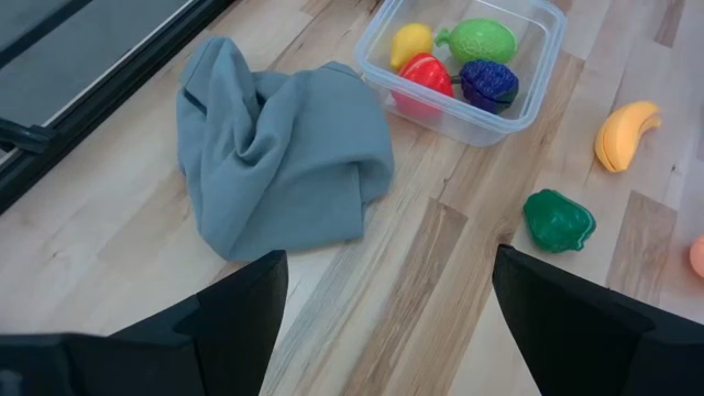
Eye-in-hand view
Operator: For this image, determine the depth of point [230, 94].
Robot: 288 millimeters
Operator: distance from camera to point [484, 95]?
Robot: 345 millimeters
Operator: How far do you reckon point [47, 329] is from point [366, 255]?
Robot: 259 millimeters
